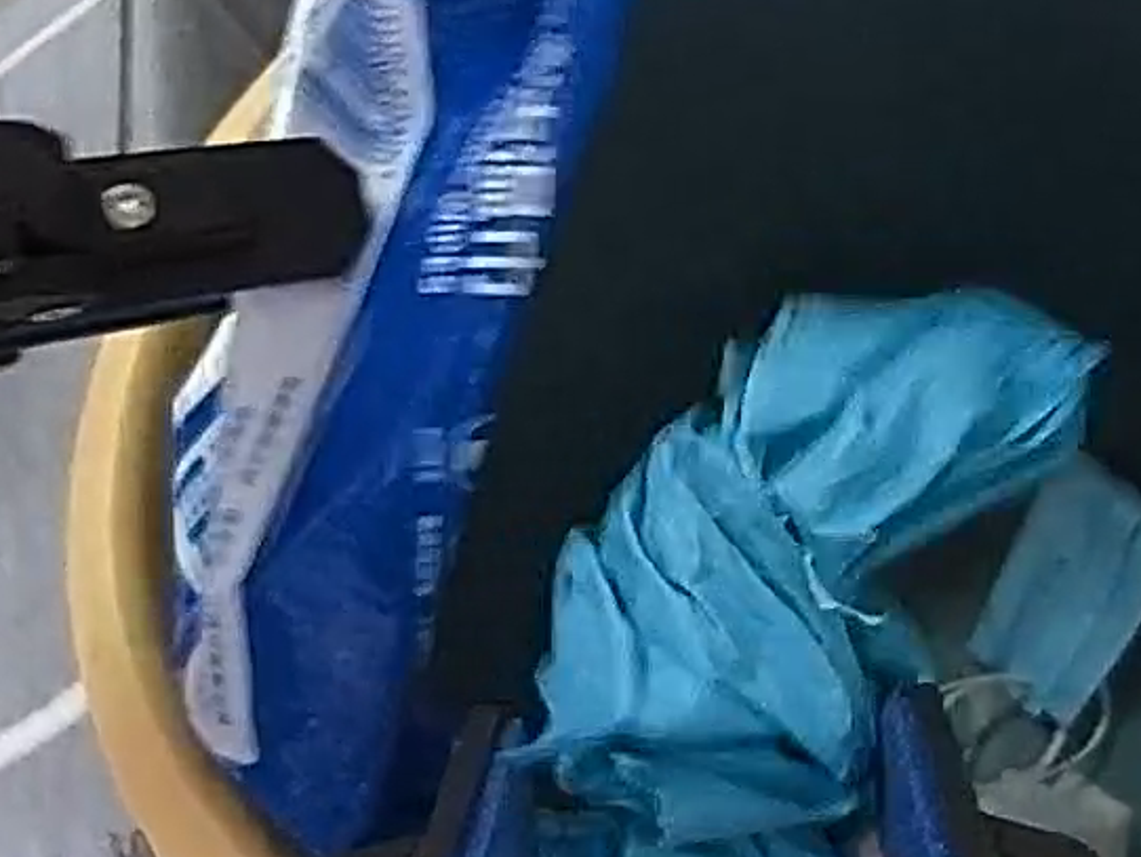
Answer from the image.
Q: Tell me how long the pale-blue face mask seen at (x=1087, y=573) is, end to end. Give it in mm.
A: 73 mm, roughly.
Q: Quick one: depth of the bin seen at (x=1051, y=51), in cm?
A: Roughly 27.3 cm.
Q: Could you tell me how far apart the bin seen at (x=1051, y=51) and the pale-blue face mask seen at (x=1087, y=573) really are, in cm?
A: Just about 17.8 cm.
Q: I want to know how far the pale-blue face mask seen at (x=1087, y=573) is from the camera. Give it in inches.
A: Estimated at 15.3 in.
